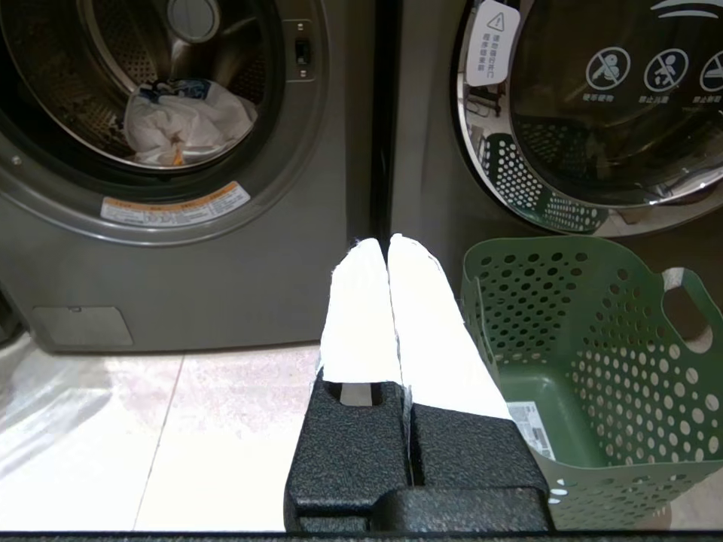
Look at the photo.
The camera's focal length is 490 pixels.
Between the clothes seen at [186, 123] and the point at [52, 158], which is further from where the shot was taken?
The clothes seen at [186, 123]
The floor seen at [86, 445] — depth in millimetres?
817 millimeters
Checking: how far is the floor seen at [86, 445] from the laundry basket seen at [614, 362] in millimetres?
895 millimeters
The point at [277, 388] or the laundry basket seen at [614, 362]: which one is nearer the camera?
The laundry basket seen at [614, 362]
Estimate depth: the point at [193, 450]. [millimetres]
815 millimeters
depth from camera for the point at [351, 152]
[millimetres]
728 millimeters
Find the distance between the point at [242, 101] and the camera. [millimetres]
864 millimeters
Next, the distance between the point at [351, 152] and the clothes seen at [186, 123]. [millimetres]
330 millimeters
